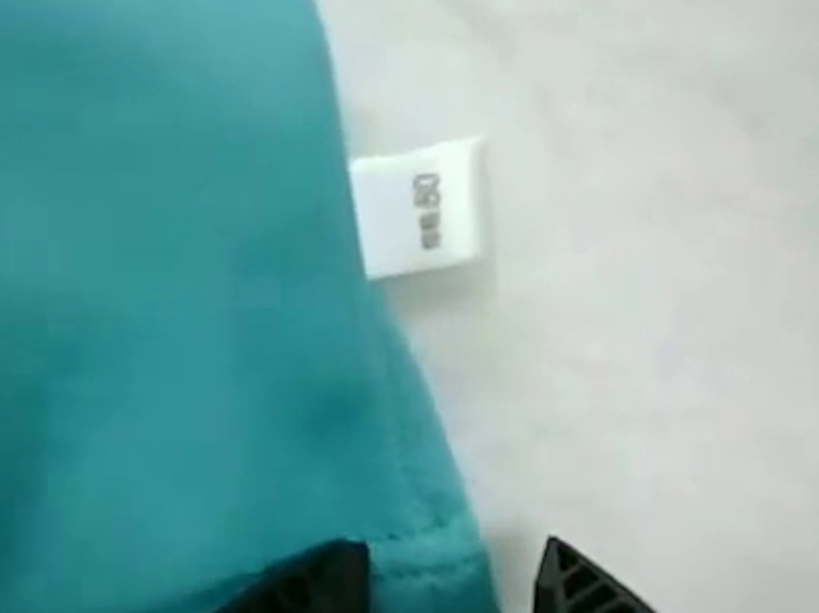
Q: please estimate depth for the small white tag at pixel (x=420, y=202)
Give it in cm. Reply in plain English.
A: From where the picture was taken, the small white tag at pixel (x=420, y=202) is about 12 cm away.
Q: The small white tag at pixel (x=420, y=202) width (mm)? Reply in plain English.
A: The small white tag at pixel (x=420, y=202) measures 15 mm across.
